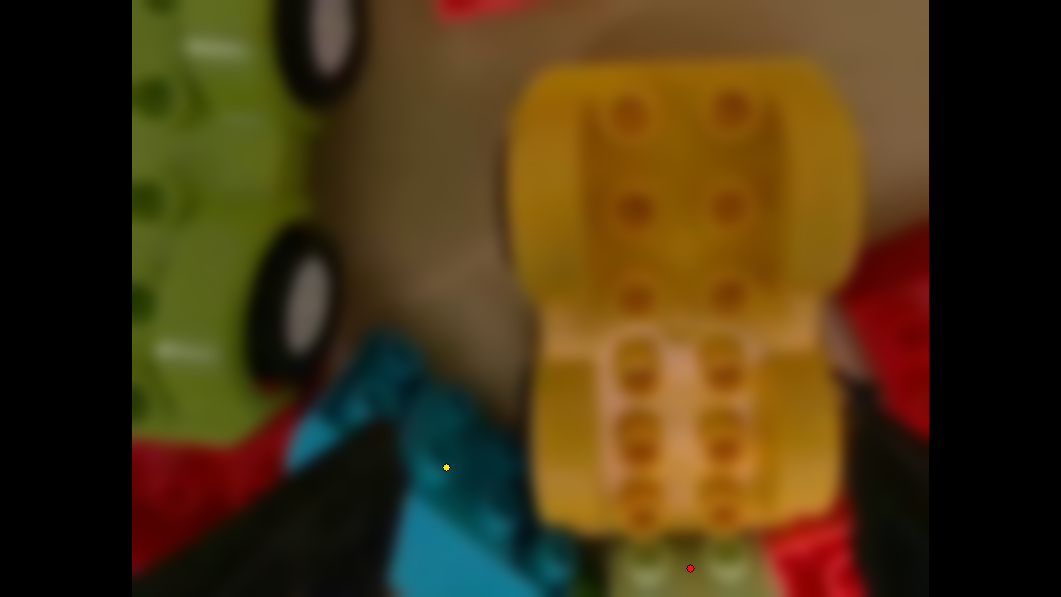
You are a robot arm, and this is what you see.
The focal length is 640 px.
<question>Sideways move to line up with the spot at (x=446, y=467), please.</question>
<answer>Left 3.4 cm</answer>
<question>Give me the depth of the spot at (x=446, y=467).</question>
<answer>12.0 cm</answer>
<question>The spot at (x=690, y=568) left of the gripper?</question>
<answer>No</answer>
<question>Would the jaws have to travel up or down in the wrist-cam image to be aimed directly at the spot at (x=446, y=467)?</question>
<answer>Down</answer>
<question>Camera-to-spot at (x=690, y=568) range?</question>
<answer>12.8 cm</answer>
